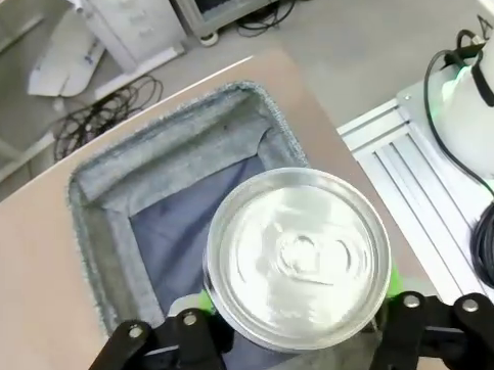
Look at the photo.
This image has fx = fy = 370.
The z-distance from the camera to the can seen at (299, 252) is 11.0 centimetres.
The real width of the can seen at (299, 252) is roughly 5.8 centimetres.
